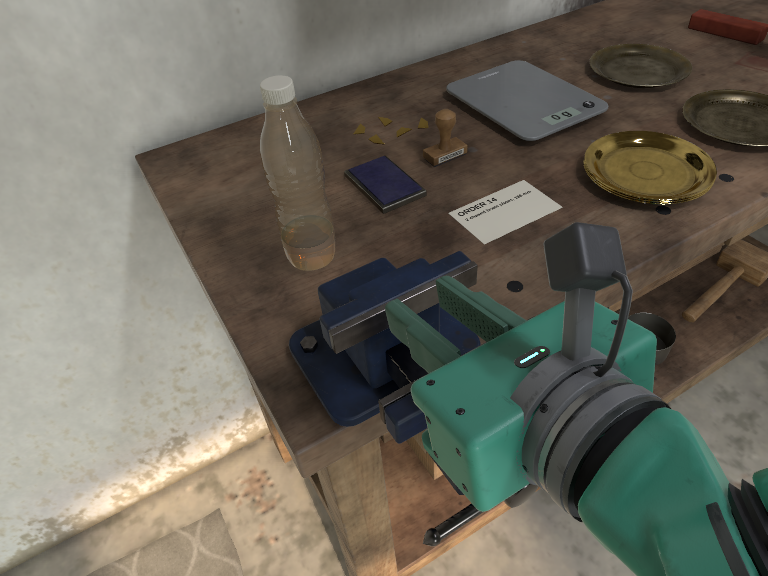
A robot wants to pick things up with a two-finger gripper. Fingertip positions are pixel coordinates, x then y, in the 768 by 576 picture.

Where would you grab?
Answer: [[425, 139], [469, 129]]

